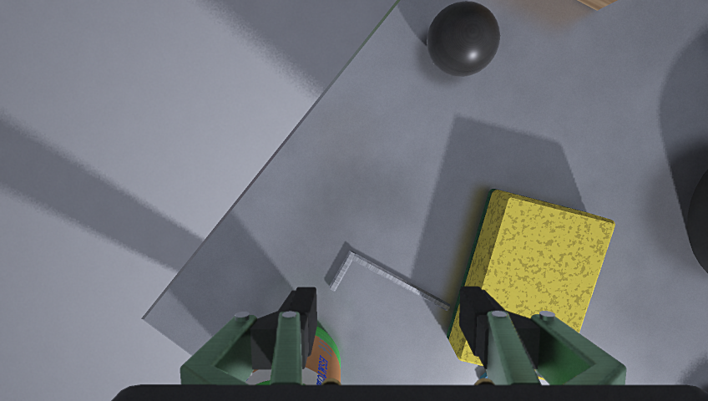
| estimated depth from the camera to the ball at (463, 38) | 24.8 cm |
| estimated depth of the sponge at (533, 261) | 27.6 cm |
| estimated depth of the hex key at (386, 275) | 30.4 cm |
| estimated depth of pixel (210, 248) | 30.4 cm |
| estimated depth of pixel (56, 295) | 127.0 cm |
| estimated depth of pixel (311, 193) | 30.0 cm |
